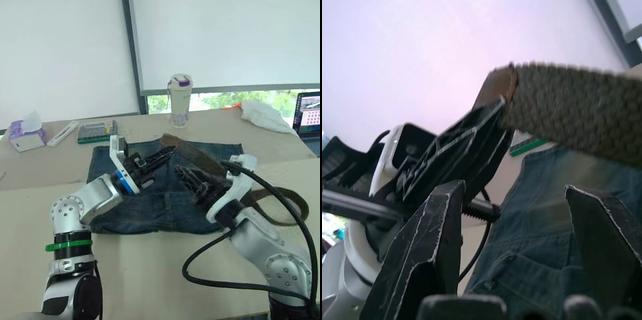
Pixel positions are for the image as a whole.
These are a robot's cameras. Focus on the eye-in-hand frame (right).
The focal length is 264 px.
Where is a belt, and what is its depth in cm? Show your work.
Position in the image: (606, 120)
Edge pixels: (591, 154), (608, 73)
Span in the image = √((608 − 591)² + (154 − 73)²) = 83 px
Actual span ≈ 2.9 cm
Distance = focal length × actual span ÷ span in the image = 264 × 2.9 ÷ 83 = 9.2 cm
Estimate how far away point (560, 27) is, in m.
0.726
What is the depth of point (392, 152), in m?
0.172
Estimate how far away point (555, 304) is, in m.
0.252
